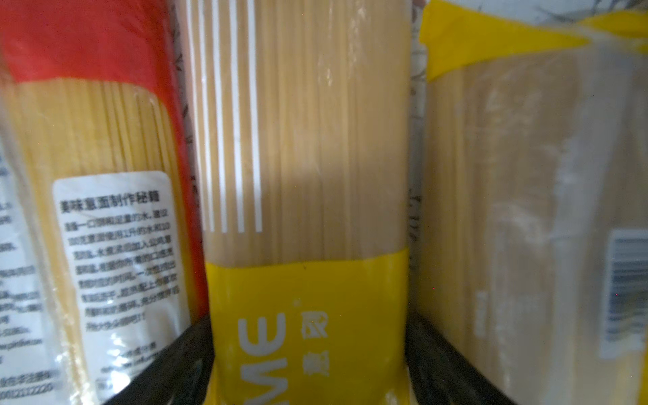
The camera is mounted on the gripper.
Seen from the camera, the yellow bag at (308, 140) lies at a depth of 7.4 cm.
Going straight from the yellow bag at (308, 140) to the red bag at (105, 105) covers 6.9 cm.
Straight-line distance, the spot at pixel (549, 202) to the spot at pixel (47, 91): 15.6 cm.
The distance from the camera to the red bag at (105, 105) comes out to 7.6 cm.
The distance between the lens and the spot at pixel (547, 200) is 6.6 cm.
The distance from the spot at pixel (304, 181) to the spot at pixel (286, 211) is 1.1 cm.
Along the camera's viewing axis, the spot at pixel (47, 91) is 7.1 cm out.
